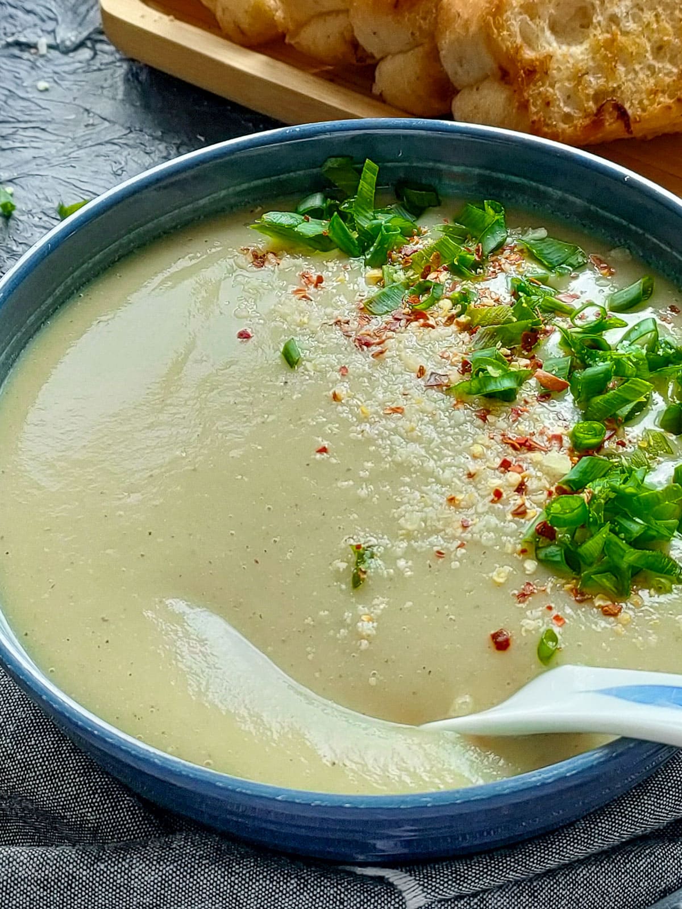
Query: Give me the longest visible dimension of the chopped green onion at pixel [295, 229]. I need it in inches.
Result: 0.8 inches
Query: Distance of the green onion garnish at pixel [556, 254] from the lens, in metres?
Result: 0.382 metres
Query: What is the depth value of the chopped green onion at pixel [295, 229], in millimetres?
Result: 387 millimetres
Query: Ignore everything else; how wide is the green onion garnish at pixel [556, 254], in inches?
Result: 0.3 inches
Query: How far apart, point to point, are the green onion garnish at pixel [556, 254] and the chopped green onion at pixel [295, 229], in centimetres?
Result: 6.2 centimetres
